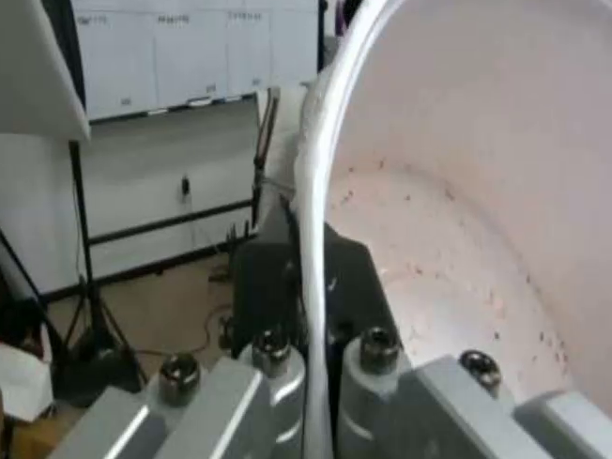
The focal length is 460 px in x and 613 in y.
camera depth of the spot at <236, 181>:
3233 millimetres
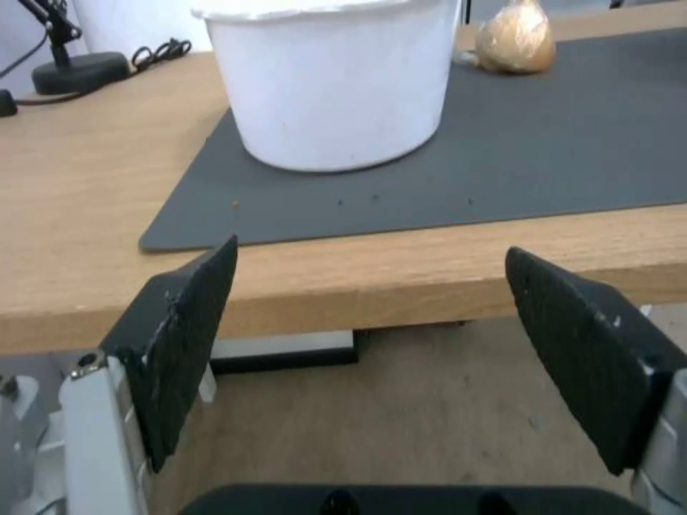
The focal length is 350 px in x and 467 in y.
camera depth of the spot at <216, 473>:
961 millimetres
